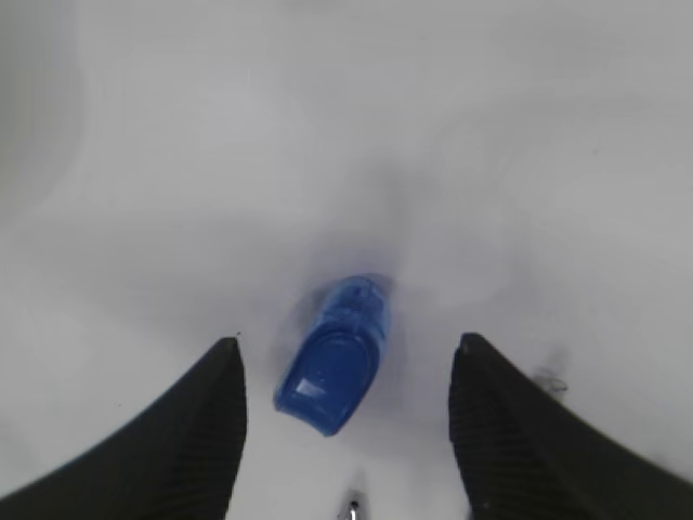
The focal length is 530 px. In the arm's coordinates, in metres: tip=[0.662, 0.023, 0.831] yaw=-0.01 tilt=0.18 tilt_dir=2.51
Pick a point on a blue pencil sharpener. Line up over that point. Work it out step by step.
Blue pencil sharpener: pixel (337, 353)
Where the gripper would land: (345, 342)
Gap right in the picture ~ -0.002 m
Gap up in the picture ~ -0.002 m
Picture right, in the arm's axes = (cos(yaw), sin(yaw)) = (cos(-0.01), sin(-0.01)) = (1.000, -0.010)
Picture up, in the arm's axes = (-sin(yaw), cos(yaw)) = (0.010, 1.000)
Move = gap right * picture right + gap up * picture up = -0.002 * (1.000, -0.010) + (-0.002) * (0.010, 1.000) = (-0.002, -0.002) m
Target = tip + move = (0.662, 0.023) + (-0.002, -0.002) = (0.660, 0.021) m
Distance to move = sqrt((-0.002)**2 + (-0.002)**2) = 0.003 m
Already lined up (within 0.02 m)? 0.003 < 0.02, so yes
